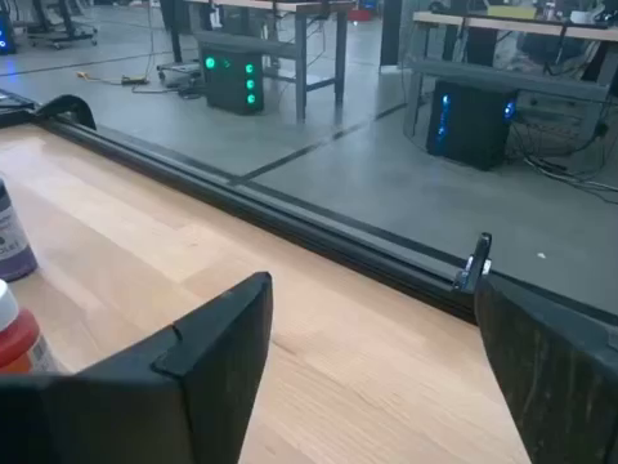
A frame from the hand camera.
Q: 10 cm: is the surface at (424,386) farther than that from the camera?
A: yes
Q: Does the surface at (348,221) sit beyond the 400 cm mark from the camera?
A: no
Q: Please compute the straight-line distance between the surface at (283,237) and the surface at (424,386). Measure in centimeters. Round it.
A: 19 cm
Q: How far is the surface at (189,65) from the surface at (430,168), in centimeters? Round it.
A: 277 cm
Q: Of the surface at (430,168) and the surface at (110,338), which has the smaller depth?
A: the surface at (110,338)
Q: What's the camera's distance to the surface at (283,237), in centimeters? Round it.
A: 38 cm
